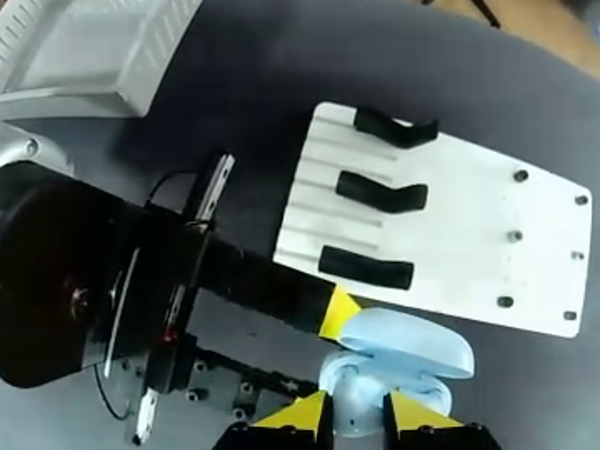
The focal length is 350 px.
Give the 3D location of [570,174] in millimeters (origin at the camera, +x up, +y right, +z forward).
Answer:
(64, 279, 290)

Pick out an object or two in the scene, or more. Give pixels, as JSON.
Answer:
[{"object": "wide black cylinder", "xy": [57, 280]}]

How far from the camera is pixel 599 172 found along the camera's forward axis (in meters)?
0.290

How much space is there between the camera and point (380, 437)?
0.253m

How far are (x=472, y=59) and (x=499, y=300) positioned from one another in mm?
258

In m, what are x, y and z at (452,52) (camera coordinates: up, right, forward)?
(0.193, 0.153, 0.324)

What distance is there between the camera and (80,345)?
0.333ft

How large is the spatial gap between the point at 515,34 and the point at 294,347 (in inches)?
63.91

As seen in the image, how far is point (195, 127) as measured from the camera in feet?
1.037

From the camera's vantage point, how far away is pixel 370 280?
0.255 metres

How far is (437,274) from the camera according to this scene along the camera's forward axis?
272 mm

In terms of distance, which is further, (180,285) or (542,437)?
(542,437)

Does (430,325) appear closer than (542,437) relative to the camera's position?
Yes

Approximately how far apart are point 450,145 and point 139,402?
0.993 feet

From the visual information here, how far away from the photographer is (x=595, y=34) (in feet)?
3.834

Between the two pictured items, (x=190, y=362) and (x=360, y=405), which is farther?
(x=190, y=362)

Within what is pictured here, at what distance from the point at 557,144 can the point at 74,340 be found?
421 mm

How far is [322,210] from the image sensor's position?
0.286 meters
